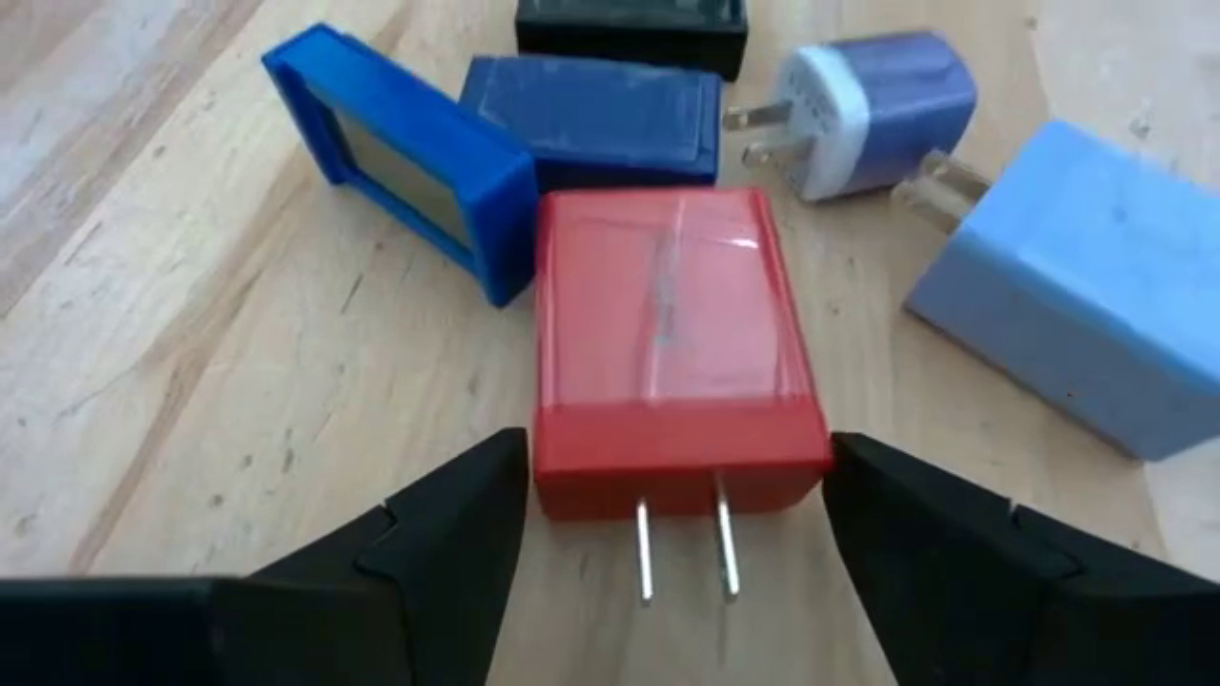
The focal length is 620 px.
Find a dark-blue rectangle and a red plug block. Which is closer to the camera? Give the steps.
Dark-blue rectangle: pixel (595, 115), depth ≈ 14.0 cm
Red plug block: pixel (679, 353), depth ≈ 9.9 cm
Comparison: 9.9 < 14.0
Closer: red plug block
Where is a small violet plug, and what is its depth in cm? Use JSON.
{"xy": [860, 115], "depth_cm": 12.8}
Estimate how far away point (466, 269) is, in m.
0.138
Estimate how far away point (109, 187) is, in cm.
14.8
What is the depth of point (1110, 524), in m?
0.112
